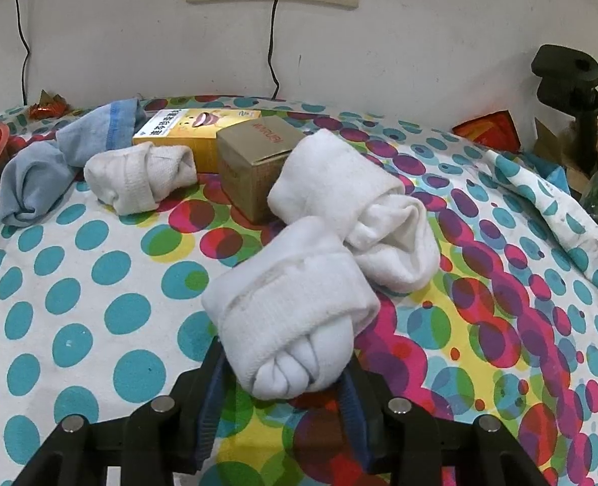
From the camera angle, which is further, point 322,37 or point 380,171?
point 322,37

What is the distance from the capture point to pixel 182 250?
160 mm

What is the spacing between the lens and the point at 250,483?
0.283ft

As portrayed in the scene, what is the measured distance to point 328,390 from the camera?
115mm

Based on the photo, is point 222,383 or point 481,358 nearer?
point 222,383

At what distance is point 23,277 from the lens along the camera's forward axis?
132 millimetres

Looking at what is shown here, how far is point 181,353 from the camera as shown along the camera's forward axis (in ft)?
0.392

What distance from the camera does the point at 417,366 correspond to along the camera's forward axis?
0.125 m

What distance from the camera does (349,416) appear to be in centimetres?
8.4

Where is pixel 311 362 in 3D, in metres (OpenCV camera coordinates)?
(0.004, 0.036, 0.089)

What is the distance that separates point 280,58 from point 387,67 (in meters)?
0.109

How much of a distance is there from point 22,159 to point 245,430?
0.713 ft

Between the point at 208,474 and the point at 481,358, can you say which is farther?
the point at 481,358

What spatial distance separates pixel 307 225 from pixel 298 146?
0.053m

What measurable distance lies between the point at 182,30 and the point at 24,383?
33.3cm

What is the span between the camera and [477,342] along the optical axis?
0.441ft

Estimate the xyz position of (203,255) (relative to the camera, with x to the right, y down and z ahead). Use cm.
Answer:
(-5.1, 0.6, 15.8)

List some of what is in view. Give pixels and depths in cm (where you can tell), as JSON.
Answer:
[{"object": "blue sock", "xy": [49, 172], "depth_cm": 16.0}, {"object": "brown carton", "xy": [256, 162], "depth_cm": 14.8}, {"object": "black clamp", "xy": [574, 101]}, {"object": "rolled white sock", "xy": [291, 313], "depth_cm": 9.0}, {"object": "smaller white sock roll", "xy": [140, 184], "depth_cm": 15.9}, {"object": "yellow box", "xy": [195, 129], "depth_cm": 19.5}]
